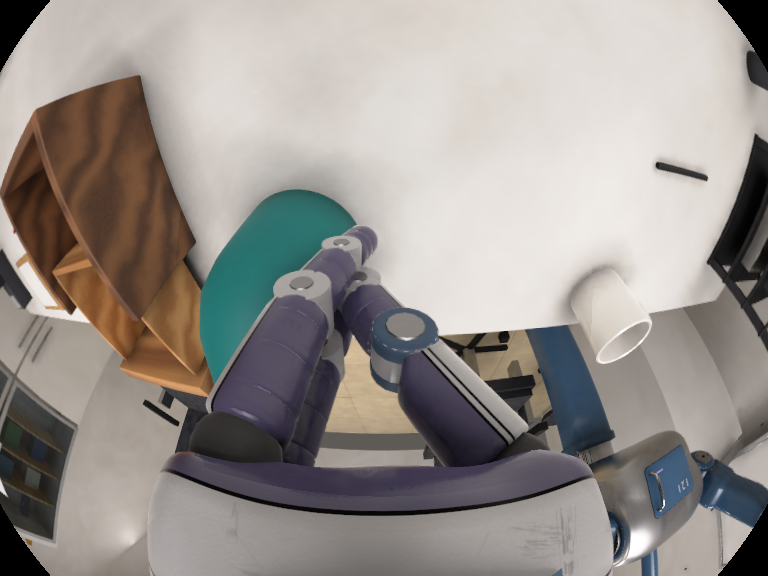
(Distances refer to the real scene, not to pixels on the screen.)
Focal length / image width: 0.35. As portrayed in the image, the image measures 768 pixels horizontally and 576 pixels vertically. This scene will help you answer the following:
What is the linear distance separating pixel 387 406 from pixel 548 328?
193.7cm

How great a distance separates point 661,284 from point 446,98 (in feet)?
1.402

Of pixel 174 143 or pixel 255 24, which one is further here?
pixel 174 143

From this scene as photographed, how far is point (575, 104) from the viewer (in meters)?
0.130

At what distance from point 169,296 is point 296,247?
0.561ft

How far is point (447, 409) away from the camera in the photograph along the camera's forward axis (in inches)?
2.17

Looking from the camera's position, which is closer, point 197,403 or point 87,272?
point 87,272

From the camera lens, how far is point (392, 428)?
113.98 inches

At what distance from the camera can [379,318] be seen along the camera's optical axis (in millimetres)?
80

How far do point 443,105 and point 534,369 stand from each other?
7.551ft

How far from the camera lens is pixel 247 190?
0.191 m

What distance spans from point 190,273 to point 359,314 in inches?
9.76

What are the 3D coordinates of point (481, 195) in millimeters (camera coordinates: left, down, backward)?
(-78, -74, -194)

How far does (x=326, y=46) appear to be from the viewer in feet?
0.389

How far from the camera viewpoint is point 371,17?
10.5 centimetres

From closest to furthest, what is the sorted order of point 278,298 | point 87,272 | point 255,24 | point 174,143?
point 278,298 → point 255,24 → point 174,143 → point 87,272

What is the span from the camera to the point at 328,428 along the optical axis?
2988mm

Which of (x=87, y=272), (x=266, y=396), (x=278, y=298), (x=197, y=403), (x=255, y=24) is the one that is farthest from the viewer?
(x=197, y=403)

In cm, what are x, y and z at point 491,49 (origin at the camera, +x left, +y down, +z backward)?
(-7.1, -15.8, -11.5)

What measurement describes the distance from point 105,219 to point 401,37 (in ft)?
0.776

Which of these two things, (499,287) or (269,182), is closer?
(269,182)

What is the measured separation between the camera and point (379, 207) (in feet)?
0.673

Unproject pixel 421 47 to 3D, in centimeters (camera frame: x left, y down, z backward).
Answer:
(-2.4, -15.4, -11.9)
